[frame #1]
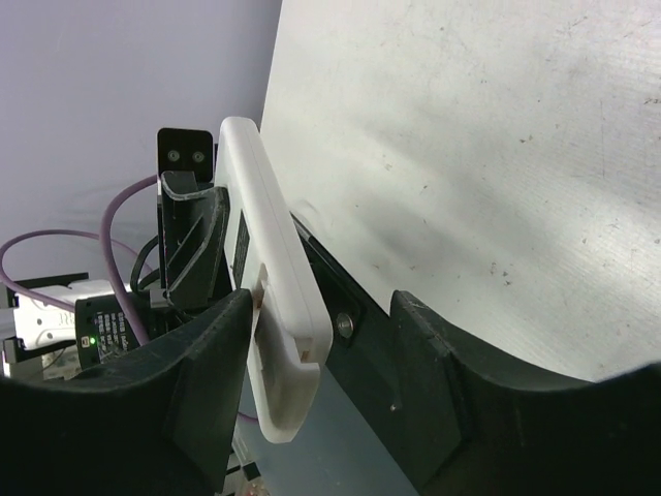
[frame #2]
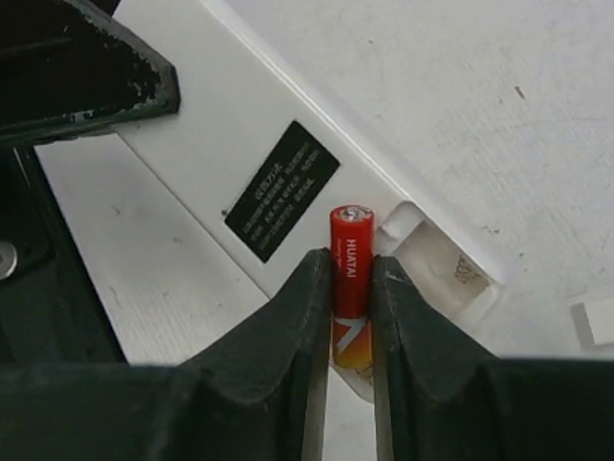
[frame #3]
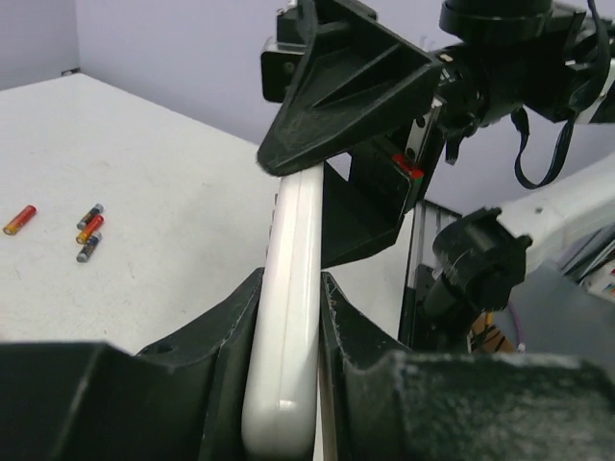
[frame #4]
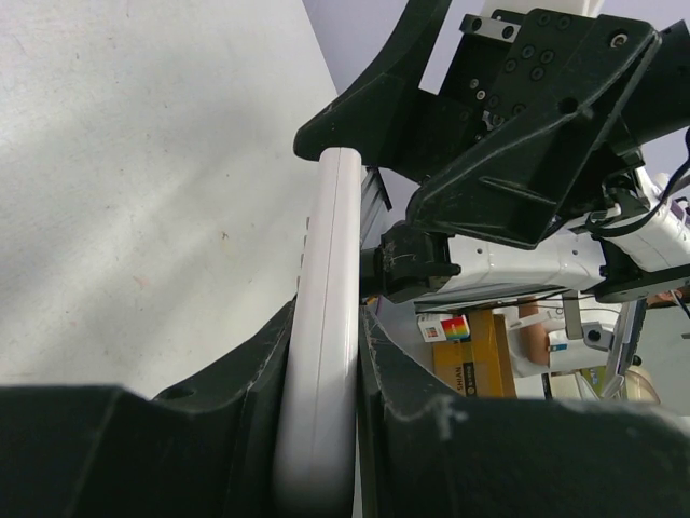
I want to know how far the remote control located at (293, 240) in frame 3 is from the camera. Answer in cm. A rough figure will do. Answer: 12 cm.
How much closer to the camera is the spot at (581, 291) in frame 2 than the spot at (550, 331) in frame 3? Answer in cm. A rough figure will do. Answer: 14 cm.
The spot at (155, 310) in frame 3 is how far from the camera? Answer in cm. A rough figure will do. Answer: 37 cm.
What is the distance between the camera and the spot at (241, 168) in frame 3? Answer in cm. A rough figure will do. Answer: 63 cm.
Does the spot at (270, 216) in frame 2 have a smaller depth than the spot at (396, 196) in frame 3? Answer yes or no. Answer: Yes.
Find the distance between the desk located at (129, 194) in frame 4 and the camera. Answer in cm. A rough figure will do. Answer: 29 cm.
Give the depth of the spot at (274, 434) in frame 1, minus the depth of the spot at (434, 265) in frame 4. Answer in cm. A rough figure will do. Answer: -32 cm.
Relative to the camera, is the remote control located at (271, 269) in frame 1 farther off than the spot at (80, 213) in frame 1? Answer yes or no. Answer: No.
